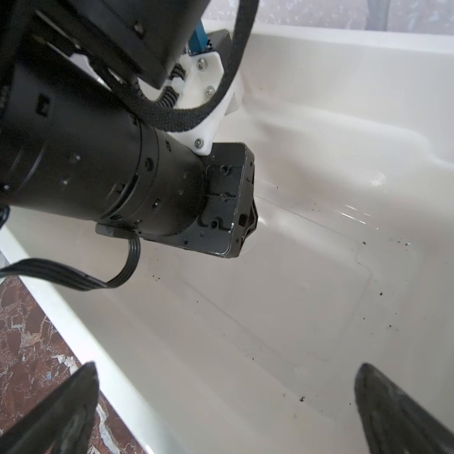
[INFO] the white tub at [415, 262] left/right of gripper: right
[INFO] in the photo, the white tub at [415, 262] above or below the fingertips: above
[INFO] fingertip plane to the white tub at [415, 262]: 14 cm
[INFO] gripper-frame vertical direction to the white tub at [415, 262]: down
